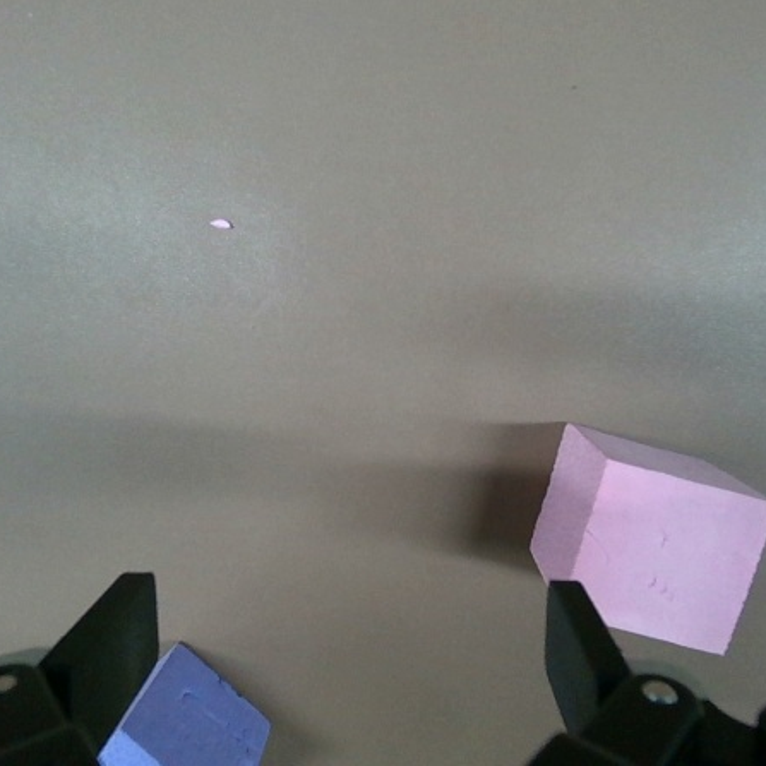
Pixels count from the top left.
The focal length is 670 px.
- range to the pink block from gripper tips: 0.123 meters
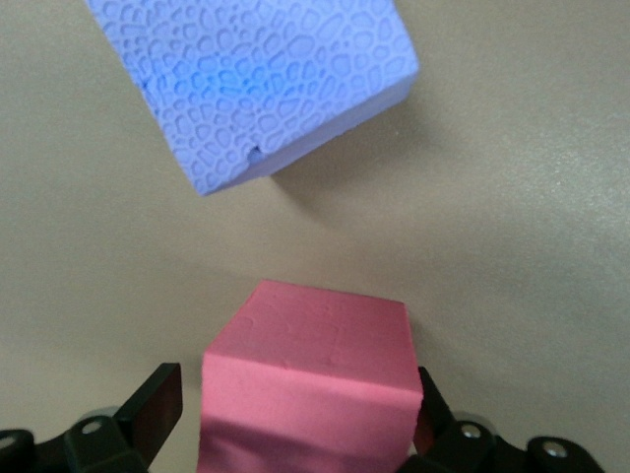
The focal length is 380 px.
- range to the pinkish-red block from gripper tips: 0.068 meters
